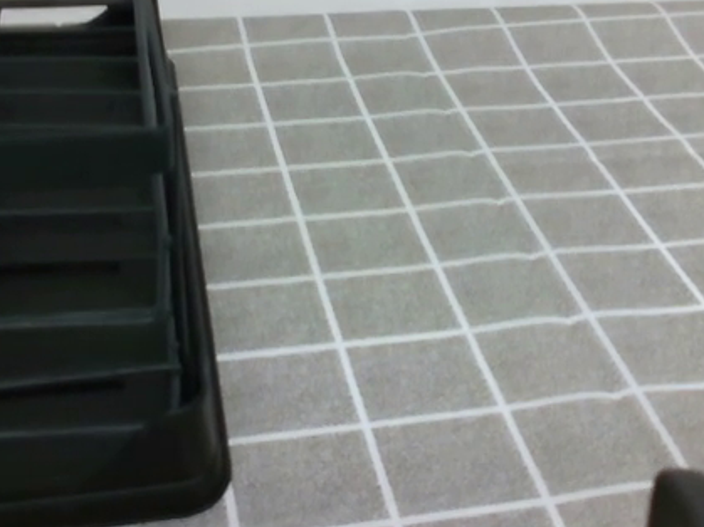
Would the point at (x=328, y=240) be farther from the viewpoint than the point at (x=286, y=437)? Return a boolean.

True

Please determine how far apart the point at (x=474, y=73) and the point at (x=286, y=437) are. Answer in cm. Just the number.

22.1

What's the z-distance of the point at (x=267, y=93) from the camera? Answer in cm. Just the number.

41.0

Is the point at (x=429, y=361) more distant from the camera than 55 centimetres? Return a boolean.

False

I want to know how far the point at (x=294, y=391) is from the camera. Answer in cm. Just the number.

28.3

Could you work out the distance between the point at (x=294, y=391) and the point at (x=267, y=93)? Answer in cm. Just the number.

16.6

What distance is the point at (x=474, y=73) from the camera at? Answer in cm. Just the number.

43.7

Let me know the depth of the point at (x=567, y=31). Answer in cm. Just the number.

47.4

